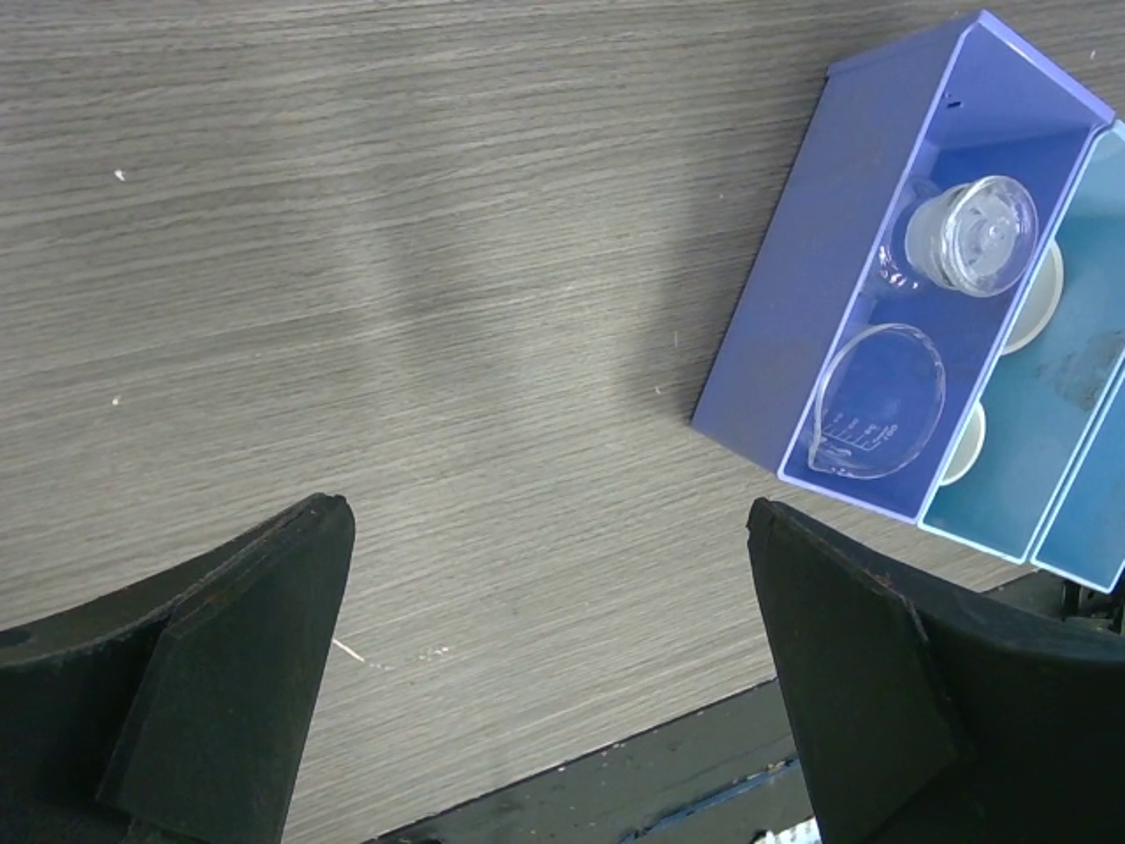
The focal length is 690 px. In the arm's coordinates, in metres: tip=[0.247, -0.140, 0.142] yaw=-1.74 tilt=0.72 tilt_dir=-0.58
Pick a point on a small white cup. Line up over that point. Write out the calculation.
Small white cup: at (1041, 303)
Where the gripper would land: (438, 401)
Offset right in the image: about 0.275 m
Offset up in the image: about 0.037 m
Image right, in the arm's axes = (cos(yaw), sin(yaw)) = (cos(-1.74), sin(-1.74)) = (-0.168, -0.986)
Image up, in the arm's axes = (-sin(yaw), cos(yaw)) = (0.986, -0.168)
Move = offset right * image right + offset up * image up = 0.275 * (-0.168, -0.986) + 0.037 * (0.986, -0.168) = (-0.010, -0.277) m
Target = tip + move = (0.247, -0.140) + (-0.010, -0.277) = (0.237, -0.417) m
Length of the move = sqrt((-0.010)^2 + (-0.277)^2) = 0.277 m
Lined up before moving (within 0.02 m)? 0.277 >= 0.02, so no
